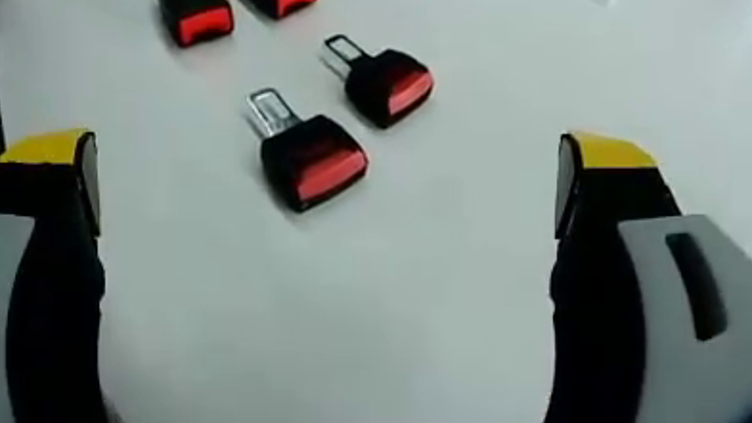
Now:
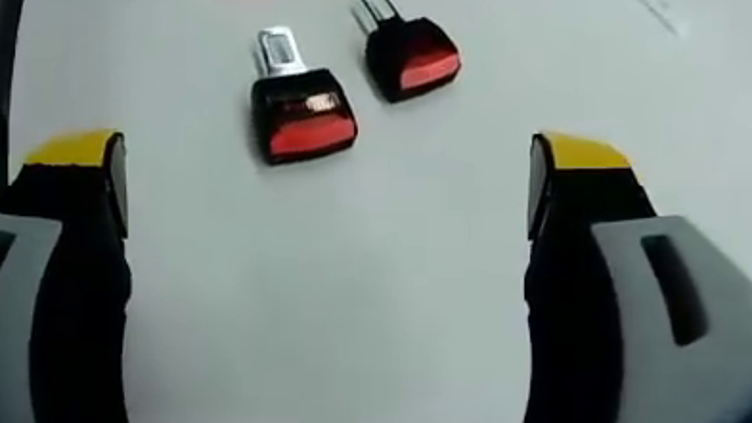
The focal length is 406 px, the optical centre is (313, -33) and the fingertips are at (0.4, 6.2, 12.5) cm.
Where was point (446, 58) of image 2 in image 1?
[420, 78]
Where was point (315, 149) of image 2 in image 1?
[335, 187]
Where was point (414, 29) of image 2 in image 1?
[383, 61]
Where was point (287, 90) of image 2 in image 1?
[295, 142]
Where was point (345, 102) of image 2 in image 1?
[350, 138]
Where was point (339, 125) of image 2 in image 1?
[351, 159]
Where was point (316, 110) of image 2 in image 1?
[327, 151]
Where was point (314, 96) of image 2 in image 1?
[321, 140]
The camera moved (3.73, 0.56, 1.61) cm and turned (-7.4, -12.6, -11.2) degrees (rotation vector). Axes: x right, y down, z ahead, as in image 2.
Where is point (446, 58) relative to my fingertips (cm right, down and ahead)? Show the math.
In image 1: (420, 78)
Lens distortion: small
With the camera's turn undone = (420, 78) rotated by (7.4, 12.6, 11.2) degrees = (497, 58)
Parallax in x = 497 − 446 = 51 px
Pixels from centre = 497 − 313 = 184 px
Depth = (focal length × move right − pixels from centre × move ahead) / parallax = (406 × 3.73 − 184 × 1.61) / 51 = (1514.38 − 296.24) / 51 = 1218.14 / 51 = 23.9 cm
Right of the camera ≈ 8.3 cm
Down from the camera ≈ 5.6 cm
From the fingertips = (right, down, depth) − fingertips = (8.3, 5.6, 23.9) − (0.4, 6.2, 12.5) = (7.9, -0.6, 11.4) cm
Between the fingers? no
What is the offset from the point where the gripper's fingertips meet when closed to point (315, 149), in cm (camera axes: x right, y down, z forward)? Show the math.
In image 1: (335, 187)
Lens distortion: large, but it mostly cancels out here
With the camera's turn undone = (335, 187) rotated by (7.4, 12.6, 11.2) degrees = (385, 136)
Parallax in x = 385 − 315 = 70 px
Pixels from centre = 385 − 313 = 72 px
Depth = (focal length × move right − pixels from centre × move ahead) / parallax = (406 × 3.73 − 72 × 1.61) / 70 = (1514.38 − 115.92) / 70 = 1398.46 / 70 = 20.0 cm
Right of the camera ≈ 0.1 cm
Down from the camera ≈ 9.7 cm
From the fingertips = (right, down, depth) − fingertips = (0.1, 9.7, 20.0) − (0.4, 6.2, 12.5) = (-0.3, 3.5, 7.5) cm
Between the fingers? no
